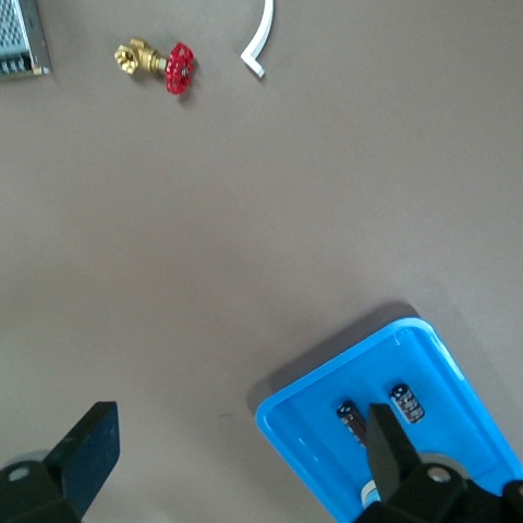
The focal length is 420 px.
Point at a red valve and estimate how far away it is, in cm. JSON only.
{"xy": [180, 64], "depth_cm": 43.6}
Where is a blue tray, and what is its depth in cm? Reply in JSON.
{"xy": [299, 420], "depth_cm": 59.7}
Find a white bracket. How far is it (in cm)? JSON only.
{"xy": [250, 55], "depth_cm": 44.7}
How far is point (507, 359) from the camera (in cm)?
56.9
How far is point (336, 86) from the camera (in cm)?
47.6
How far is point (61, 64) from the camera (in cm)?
47.3
